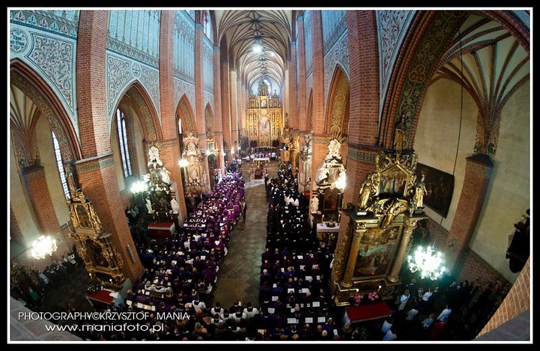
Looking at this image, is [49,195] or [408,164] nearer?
[408,164]

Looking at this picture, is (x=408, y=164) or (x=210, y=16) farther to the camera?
(x=210, y=16)

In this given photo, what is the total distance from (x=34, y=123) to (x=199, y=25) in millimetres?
12022

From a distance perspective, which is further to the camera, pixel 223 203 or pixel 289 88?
pixel 289 88

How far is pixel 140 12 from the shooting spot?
10828mm

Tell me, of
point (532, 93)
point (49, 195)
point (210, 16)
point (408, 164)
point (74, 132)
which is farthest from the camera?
point (210, 16)

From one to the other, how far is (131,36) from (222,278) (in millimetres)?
10494

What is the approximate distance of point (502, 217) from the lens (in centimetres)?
771

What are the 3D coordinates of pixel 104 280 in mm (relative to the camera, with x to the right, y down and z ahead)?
(-5927, 3729, 8938)

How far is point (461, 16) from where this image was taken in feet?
14.9

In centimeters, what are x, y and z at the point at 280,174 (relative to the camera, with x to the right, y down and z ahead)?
(98, -7, 2344)

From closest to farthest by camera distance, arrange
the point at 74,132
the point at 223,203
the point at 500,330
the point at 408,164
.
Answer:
the point at 500,330 → the point at 408,164 → the point at 74,132 → the point at 223,203

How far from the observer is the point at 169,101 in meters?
12.8

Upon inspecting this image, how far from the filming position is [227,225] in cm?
1320

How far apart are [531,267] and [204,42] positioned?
2198 centimetres

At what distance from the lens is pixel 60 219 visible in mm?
11836

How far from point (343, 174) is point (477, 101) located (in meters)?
5.37

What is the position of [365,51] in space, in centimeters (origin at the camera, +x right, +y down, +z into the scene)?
(246, -319, 645)

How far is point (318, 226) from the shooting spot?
1248cm

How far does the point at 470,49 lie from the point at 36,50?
11.2 m

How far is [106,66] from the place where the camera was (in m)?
8.45

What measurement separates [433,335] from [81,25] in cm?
1303

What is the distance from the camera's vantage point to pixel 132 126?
16.6m
